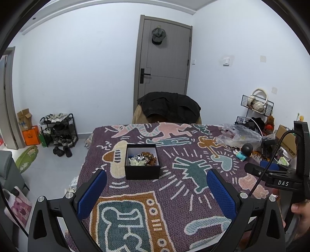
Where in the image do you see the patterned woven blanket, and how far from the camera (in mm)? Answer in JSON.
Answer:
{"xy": [174, 194], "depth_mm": 312}

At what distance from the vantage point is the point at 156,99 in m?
0.851

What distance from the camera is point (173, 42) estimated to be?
57.41 inches

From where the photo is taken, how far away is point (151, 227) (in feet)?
0.708

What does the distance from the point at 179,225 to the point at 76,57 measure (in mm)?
2092

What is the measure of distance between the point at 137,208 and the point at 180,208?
0.112 meters

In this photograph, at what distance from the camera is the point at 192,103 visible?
899 mm

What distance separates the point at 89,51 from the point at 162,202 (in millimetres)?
1962

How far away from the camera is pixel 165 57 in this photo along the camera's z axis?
156.8 cm

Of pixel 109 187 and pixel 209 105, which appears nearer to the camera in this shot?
pixel 109 187

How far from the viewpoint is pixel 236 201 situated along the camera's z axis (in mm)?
61

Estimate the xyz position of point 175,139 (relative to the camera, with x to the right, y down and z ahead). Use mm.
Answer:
(97, 24, 591)

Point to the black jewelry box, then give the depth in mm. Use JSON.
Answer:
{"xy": [142, 164], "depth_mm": 359}

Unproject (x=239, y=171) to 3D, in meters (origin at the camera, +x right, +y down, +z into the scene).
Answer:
(0.343, 0.151, 0.390)

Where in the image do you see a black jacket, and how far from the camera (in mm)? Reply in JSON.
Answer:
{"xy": [169, 107], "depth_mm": 870}

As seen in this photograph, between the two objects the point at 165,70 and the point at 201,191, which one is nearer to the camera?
the point at 201,191

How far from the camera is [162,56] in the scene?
5.070 ft

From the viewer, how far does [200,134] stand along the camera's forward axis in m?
0.657

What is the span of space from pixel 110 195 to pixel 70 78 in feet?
6.132

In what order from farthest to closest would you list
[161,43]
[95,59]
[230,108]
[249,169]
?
[161,43] > [95,59] > [230,108] > [249,169]
